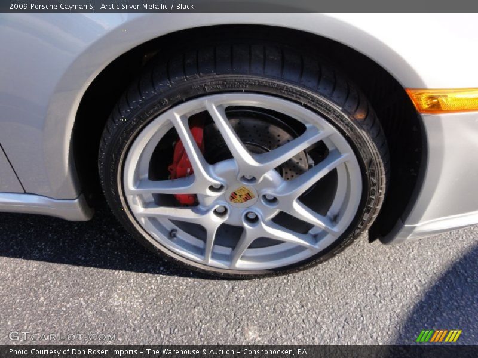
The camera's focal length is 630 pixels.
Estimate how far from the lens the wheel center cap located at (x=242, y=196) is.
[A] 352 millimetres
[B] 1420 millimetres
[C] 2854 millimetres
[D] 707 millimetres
[B]
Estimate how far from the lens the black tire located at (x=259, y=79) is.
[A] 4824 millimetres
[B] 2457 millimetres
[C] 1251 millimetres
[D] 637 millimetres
[C]
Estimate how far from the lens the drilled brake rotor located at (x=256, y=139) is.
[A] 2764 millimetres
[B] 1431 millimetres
[B]
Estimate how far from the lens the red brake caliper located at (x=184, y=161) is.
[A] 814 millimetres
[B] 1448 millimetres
[B]
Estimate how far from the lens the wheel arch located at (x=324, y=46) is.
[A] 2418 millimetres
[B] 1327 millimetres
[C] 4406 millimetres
[B]
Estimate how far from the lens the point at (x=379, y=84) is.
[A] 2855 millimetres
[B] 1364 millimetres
[B]
